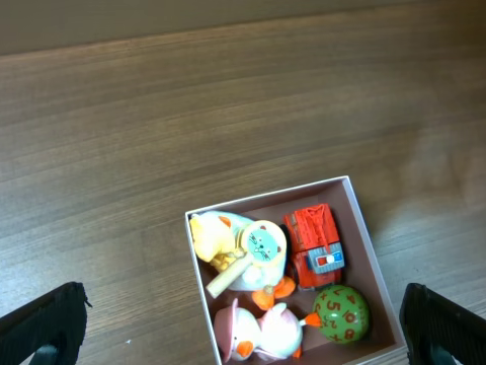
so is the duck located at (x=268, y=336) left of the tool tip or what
No.
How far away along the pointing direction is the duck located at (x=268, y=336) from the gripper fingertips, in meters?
About 0.18 meters along the axis.
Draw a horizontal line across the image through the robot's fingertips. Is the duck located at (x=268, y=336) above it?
No.
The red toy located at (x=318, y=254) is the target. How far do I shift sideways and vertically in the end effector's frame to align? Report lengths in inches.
In the gripper's frame, pointing the fingers straight at the red toy located at (x=318, y=254) calls for a shift of 3 inches to the right and 6 inches down.
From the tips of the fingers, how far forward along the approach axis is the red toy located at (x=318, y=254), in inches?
Around 9 inches forward.
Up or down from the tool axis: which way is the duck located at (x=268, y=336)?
In the tool frame, the vertical direction toward the duck located at (x=268, y=336) is down.
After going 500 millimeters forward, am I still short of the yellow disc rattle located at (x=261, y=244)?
No.
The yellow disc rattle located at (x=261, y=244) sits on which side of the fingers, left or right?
Easy: right.
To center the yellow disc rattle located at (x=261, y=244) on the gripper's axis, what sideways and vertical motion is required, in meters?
The gripper should go 0.02 meters to the right and 0.14 meters down.
